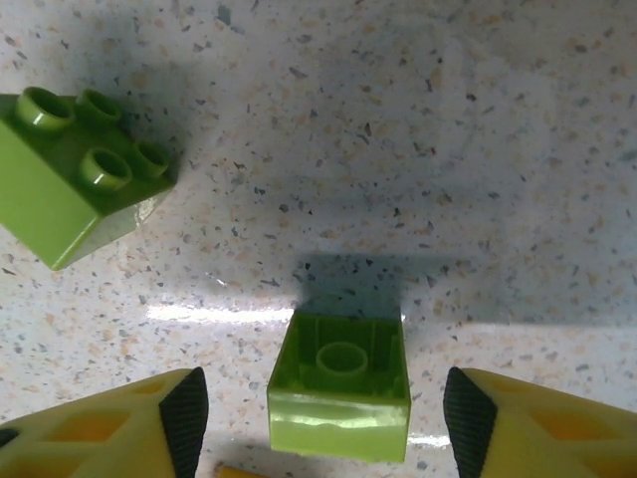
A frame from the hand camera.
Work out how far the point at 218,119 is from the green brick located at 340,383. In meters, please. Just the number. 0.071
Work out how far the point at 483,235 is from the point at 459,32. In meters, please. Just the number. 0.048
Work out how far the point at 38,246 is from the point at 280,66. In meters, please. Just the number. 0.066
Work out how far the point at 611,238 is from the point at 26,195. In meters, please. Just the number. 0.132
How far from the camera would you say the green brick located at 340,383 is, in meters? Just the number. 0.092
I'd like the distance from the camera to the point at 218,119. In meters, please. Just the number. 0.097
what depth is the point at 611,238 at
In meters, please. Just the number. 0.095
